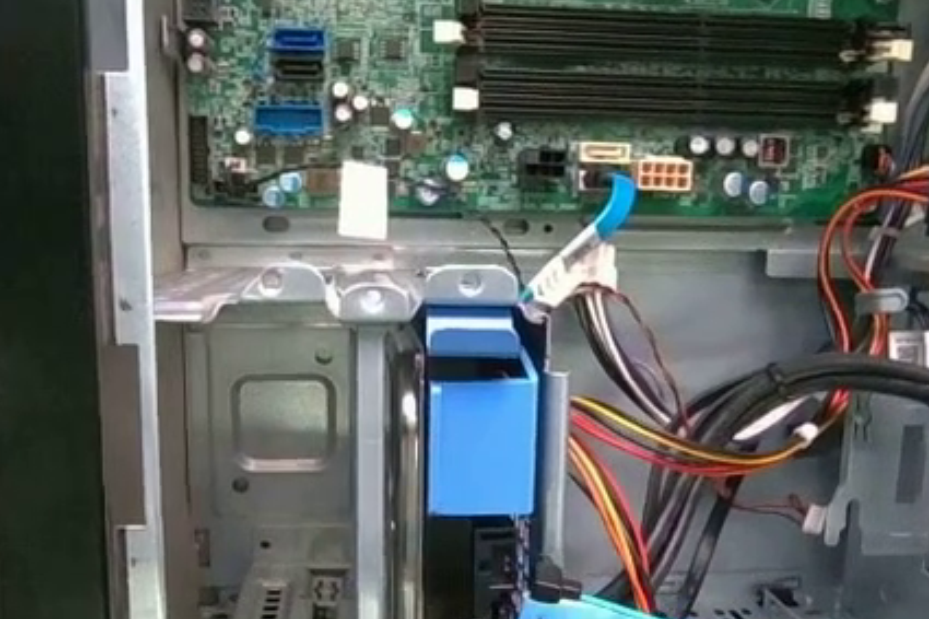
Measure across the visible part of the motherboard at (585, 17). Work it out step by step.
Actual span ≈ 24.6 cm
Endpoints: (182, 14), (890, 21)
Apparent span = √((890 - 182)² + (21 - 14)²) = 708 px
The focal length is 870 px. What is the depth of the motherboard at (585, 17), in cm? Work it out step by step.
Distance from the camera = focal length × actual span / apparent span = 870 × 24.6 / 708 = 30.2 cm
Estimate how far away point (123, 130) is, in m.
0.145
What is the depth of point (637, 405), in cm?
30.3
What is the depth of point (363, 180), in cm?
25.2
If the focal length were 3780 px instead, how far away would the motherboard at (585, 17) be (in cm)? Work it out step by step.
Distance from the camera = focal length × actual span / apparent span = 3780 × 24.6 / 708 = 131.3 cm
